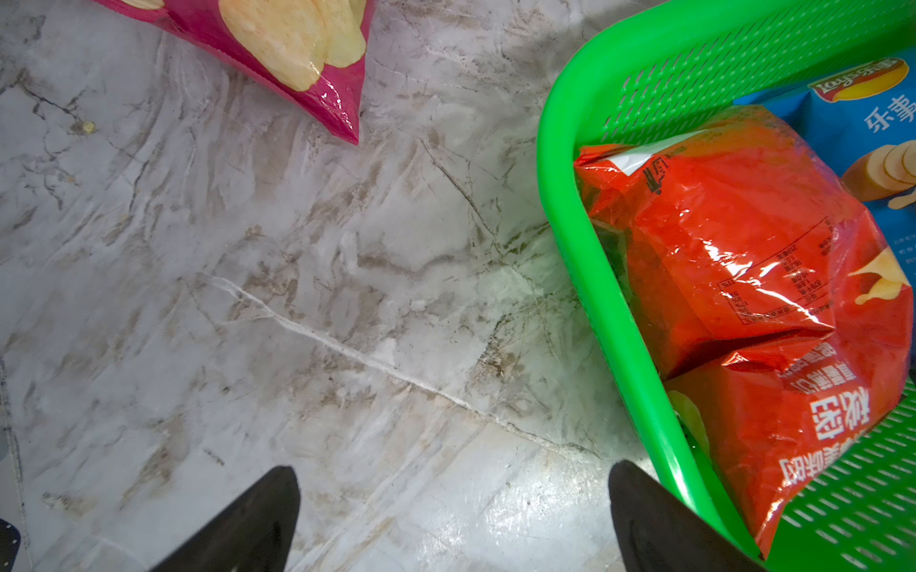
Depth aside, aligning with the larger magenta-pink bag at pixel <294, 42> needs a move of 0.089 m to the left and 0.126 m up.
The side of the gripper that the red chip bag at pixel <765, 279> is on is the right.
From the end effector fingertips to the green basket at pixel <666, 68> it is 0.206 m.
